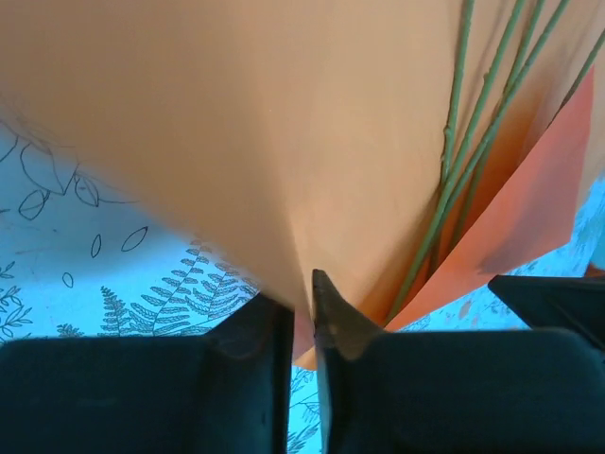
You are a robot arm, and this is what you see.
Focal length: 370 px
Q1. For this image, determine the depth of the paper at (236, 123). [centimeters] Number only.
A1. 15.1

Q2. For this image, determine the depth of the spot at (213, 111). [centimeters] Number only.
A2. 14.4

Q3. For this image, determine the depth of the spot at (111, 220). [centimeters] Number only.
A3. 13.5

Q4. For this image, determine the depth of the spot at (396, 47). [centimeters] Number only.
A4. 19.0

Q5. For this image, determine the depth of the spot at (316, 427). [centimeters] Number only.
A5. 26.5

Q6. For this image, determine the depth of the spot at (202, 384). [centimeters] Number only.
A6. 3.2

